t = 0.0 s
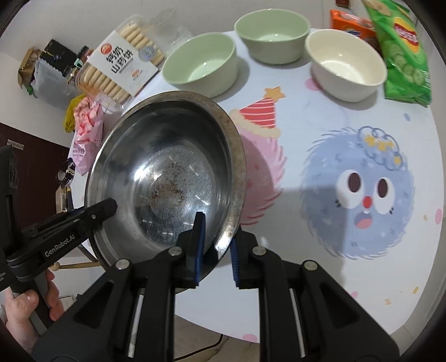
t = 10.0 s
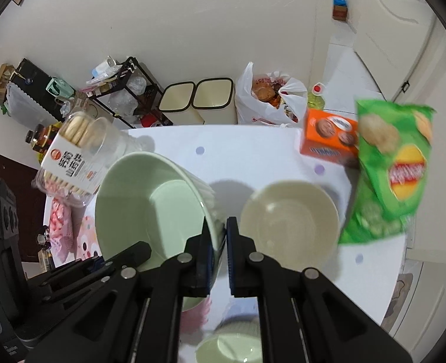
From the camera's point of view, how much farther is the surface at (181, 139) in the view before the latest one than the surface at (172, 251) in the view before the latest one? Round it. approx. 4in
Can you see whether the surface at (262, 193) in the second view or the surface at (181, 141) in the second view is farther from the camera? the surface at (181, 141) in the second view
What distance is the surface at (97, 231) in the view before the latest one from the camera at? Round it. approx. 6in
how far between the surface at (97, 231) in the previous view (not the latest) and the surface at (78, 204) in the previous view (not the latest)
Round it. approx. 12in
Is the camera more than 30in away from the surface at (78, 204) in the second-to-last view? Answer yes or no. no
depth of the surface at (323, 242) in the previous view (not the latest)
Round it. approx. 6in
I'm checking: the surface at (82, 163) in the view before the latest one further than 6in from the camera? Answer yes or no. yes
